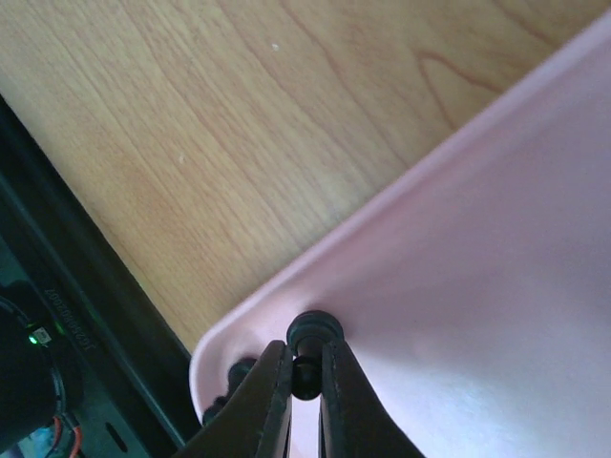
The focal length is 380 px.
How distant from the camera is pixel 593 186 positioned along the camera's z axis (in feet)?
0.231

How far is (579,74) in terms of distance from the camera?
6.6 centimetres

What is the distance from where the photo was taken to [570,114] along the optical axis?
6.9 centimetres

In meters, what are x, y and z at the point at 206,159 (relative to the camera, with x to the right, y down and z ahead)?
(-0.030, -0.021, 0.112)

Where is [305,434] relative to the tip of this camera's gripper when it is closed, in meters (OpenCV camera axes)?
(-0.001, 0.033, 0.024)

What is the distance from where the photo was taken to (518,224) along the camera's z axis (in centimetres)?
7.8

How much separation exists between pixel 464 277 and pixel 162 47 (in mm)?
104

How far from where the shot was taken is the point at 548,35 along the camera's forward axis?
0.070 metres

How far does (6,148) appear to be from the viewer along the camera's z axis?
0.153 meters

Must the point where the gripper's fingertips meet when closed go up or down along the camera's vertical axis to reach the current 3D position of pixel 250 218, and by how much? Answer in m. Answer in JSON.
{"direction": "up", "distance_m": 0.037}

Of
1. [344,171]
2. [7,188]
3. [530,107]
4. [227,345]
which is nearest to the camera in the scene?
[530,107]

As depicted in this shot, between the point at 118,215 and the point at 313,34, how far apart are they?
0.306 feet

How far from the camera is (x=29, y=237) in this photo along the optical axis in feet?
0.547

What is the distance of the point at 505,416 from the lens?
9.0 centimetres

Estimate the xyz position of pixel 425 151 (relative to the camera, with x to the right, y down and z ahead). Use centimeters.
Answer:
(2.7, -1.8, 8.5)

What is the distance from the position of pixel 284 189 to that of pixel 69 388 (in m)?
0.141

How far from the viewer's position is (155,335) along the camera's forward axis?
0.521 feet

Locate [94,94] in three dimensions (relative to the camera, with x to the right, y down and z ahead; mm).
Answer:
(-71, -45, 125)

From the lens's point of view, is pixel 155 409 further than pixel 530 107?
Yes

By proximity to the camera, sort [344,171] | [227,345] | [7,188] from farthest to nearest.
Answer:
[7,188], [227,345], [344,171]

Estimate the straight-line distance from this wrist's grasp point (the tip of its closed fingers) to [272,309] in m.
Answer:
0.021

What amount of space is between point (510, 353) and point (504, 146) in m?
0.047

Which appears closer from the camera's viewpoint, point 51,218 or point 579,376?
point 579,376

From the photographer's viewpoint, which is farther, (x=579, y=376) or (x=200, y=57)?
(x=200, y=57)

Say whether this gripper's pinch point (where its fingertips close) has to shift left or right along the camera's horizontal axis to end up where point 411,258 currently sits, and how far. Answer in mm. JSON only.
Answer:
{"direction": "right", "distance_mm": 24}

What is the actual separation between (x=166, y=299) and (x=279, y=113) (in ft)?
0.263

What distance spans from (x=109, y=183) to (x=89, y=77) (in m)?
0.036
